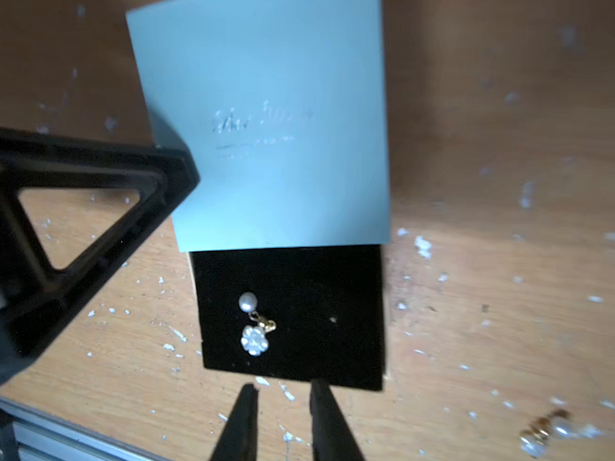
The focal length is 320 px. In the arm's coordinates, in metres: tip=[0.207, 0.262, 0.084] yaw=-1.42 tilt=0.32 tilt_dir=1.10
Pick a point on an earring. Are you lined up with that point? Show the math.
Earring: at (258, 331)
Going straight down, the gripper lands at: (311, 321)
Offset right in the image ≈ -0.024 m
Offset up in the image ≈ -0.010 m
Image right, in the arm's axes = (cos(yaw), sin(yaw)) = (cos(-1.42), sin(-1.42)) = (0.150, -0.989)
Image up, in the arm's axes = (-sin(yaw), cos(yaw)) = (0.989, 0.150)
Move = offset right * image right + offset up * image up = -0.024 * (0.150, -0.989) + (-0.010) * (0.989, 0.150) = (-0.013, 0.022) m
Goal = tip + move = (0.207, 0.262) + (-0.013, 0.022) = (0.194, 0.284) m
Length of the move = sqrt((-0.013)^2 + 0.022^2) = 0.026 m
Lined up (within 0.02 m)? 0.026 >= 0.02, so no
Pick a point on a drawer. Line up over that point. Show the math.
Drawer: at (337, 282)
Going straight down, the gripper lands at: (311, 321)
Offset right in the image ≈ 0.010 m
Offset up in the image ≈ 0.018 m
Image right, in the arm's axes = (cos(yaw), sin(yaw)) = (cos(-1.42), sin(-1.42)) = (0.150, -0.989)
Image up, in the arm's axes = (-sin(yaw), cos(yaw)) = (0.989, 0.150)
Move = offset right * image right + offset up * image up = 0.010 * (0.150, -0.989) + 0.018 * (0.989, 0.150) = (0.019, -0.007) m
Goal = tip + move = (0.207, 0.262) + (0.019, -0.007) = (0.226, 0.255) m
Length of the move = sqrt(0.019^2 + (-0.007)^2) = 0.02025 m
Lined up before the move (within 0.02 m)? 0.02025 >= 0.02, so no
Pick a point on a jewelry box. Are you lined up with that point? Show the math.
Jewelry box: at (260, 64)
Going straight down, the gripper lands at: (311, 321)
Offset right in the image ≈ -0.022 m
Offset up in the image ≈ 0.093 m
Image right, in the arm's axes = (cos(yaw), sin(yaw)) = (cos(-1.42), sin(-1.42)) = (0.150, -0.989)
Image up, in the arm's axes = (-sin(yaw), cos(yaw)) = (0.989, 0.150)
Move = offset right * image right + offset up * image up = -0.022 * (0.150, -0.989) + 0.093 * (0.989, 0.150) = (0.089, 0.036) m
Goal = tip + move = (0.207, 0.262) + (0.089, 0.036) = (0.296, 0.298) m
Length of the move = sqrt(0.089^2 + 0.036^2) = 0.096 m
Lined up (within 0.02 m)? 0.096 >= 0.02, so no
